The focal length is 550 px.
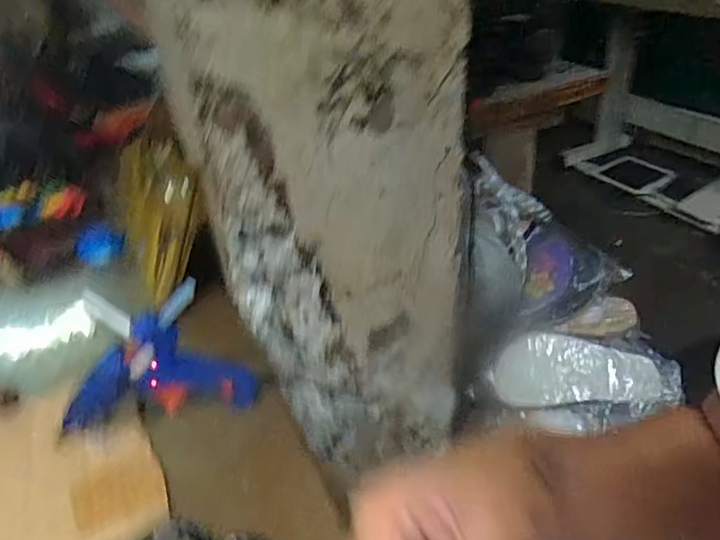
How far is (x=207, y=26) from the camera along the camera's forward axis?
0.34 metres

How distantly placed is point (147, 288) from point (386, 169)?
26.5 centimetres

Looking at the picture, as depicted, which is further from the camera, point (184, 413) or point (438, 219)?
point (438, 219)

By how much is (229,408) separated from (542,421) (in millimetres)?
458

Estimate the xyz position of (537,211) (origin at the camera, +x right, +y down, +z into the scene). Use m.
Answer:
(0.249, -0.083, 0.778)

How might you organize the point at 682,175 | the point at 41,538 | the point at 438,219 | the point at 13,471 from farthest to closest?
the point at 682,175 > the point at 438,219 > the point at 13,471 > the point at 41,538

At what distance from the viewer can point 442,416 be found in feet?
2.11

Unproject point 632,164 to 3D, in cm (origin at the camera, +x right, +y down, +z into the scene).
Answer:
(114.5, -44.4, 233.4)

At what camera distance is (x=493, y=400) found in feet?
2.34

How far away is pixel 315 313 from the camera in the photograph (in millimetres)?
494

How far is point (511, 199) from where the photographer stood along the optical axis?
732 millimetres

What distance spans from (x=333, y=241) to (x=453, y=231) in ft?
0.40

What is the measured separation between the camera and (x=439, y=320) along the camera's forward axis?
56.8cm

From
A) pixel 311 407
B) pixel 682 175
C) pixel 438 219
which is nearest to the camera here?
pixel 438 219

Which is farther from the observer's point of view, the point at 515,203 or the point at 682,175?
the point at 682,175

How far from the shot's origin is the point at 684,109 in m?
2.01

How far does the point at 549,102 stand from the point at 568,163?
1.42 meters

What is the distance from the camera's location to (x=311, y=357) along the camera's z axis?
0.52m

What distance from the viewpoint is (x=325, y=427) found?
1.879 feet

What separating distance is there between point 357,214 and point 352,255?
39mm

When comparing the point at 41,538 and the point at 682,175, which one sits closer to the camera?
the point at 41,538

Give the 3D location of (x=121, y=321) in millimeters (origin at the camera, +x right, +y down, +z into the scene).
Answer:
(-229, 50, 532)

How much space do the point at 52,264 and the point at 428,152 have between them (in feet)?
1.50
